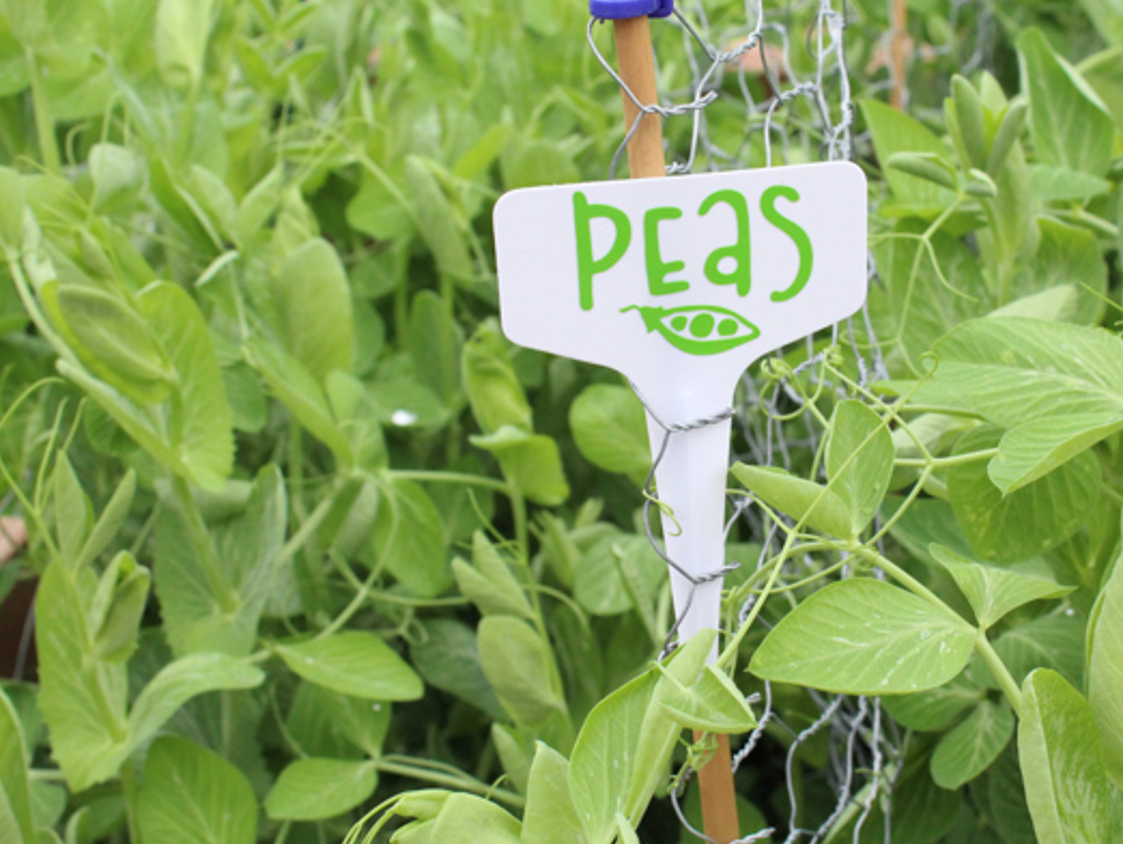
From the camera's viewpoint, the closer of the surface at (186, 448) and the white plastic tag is the white plastic tag.
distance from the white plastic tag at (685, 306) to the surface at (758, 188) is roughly 22 millimetres
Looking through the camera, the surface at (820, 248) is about 269 millimetres away.
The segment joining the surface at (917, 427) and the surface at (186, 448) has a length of 146 millimetres.
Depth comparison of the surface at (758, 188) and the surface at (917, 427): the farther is the surface at (917, 427).
